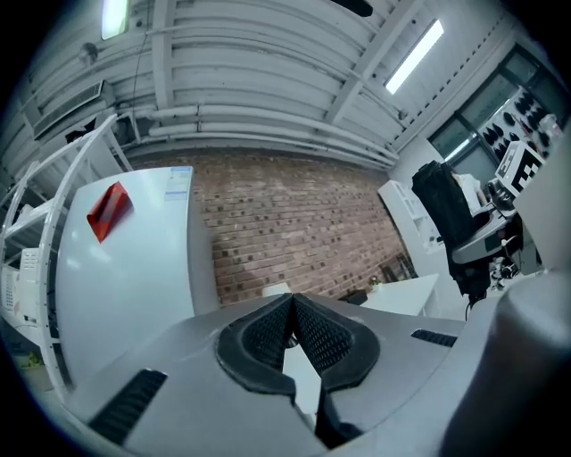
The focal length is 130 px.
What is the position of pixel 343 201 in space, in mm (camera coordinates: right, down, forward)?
(615, -308, 1459)

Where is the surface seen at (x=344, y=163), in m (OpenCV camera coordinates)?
(0.856, -0.989, 1.868)

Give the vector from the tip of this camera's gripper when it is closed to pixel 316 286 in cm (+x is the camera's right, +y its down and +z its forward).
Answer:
(19.7, 38.4, 84.3)

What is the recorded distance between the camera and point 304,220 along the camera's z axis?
1.164 m

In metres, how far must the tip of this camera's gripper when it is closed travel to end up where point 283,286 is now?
0.642

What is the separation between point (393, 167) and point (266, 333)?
3413 mm

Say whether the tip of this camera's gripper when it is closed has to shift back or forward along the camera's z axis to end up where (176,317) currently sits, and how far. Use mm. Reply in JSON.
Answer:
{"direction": "forward", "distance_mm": 89}

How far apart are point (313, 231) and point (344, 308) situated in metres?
1.085

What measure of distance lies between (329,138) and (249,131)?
0.966 metres

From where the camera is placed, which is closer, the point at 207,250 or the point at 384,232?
the point at 207,250

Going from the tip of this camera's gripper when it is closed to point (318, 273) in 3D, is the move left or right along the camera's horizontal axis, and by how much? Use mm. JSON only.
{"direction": "right", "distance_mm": 226}

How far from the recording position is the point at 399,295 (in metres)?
0.726

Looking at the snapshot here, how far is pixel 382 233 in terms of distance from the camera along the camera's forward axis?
149.8 centimetres

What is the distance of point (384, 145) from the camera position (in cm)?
215.2

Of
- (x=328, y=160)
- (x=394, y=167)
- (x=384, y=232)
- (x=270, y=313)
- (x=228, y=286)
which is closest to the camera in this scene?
(x=270, y=313)

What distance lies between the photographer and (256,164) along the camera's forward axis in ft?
4.091

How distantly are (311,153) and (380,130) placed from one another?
4.913 ft

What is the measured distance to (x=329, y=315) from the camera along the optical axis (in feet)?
0.233

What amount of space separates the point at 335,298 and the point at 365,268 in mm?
472

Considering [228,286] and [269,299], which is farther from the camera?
[228,286]

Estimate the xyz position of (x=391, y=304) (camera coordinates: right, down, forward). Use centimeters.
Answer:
(64.6, 48.3, 66.6)

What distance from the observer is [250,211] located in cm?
102.4

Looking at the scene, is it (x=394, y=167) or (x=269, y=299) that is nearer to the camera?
(x=269, y=299)

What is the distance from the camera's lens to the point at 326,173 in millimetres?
1576

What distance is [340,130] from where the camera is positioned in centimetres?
135.8

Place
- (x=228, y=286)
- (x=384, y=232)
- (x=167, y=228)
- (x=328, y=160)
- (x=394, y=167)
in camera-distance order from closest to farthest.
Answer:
(x=167, y=228)
(x=228, y=286)
(x=384, y=232)
(x=328, y=160)
(x=394, y=167)

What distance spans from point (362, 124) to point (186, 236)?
255.4 cm
